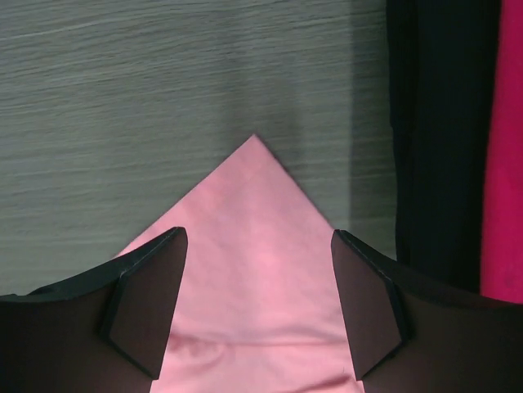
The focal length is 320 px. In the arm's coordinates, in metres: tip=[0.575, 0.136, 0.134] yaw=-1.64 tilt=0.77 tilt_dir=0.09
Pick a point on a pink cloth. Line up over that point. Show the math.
Pink cloth: pixel (258, 327)
Going straight down, the gripper lands at: (278, 205)
Error right in the picture ≈ -0.015 m
Error up in the picture ≈ -0.102 m
Picture right, in the arm's axes = (cos(yaw), sin(yaw)) = (cos(-1.64), sin(-1.64)) = (-0.069, -0.998)
Picture up, in the arm's axes = (-sin(yaw), cos(yaw)) = (0.998, -0.069)
Move = error right · picture right + error up · picture up = -0.015 · (-0.069, -0.998) + (-0.102) · (0.998, -0.069) = (-0.101, 0.022) m
Target = tip + move = (0.575, 0.136) + (-0.101, 0.022) = (0.474, 0.158) m
Length of the move = √((-0.101)² + 0.022²) = 0.103 m
Lined up before moving (within 0.02 m)? 0.103 ≥ 0.02, so no
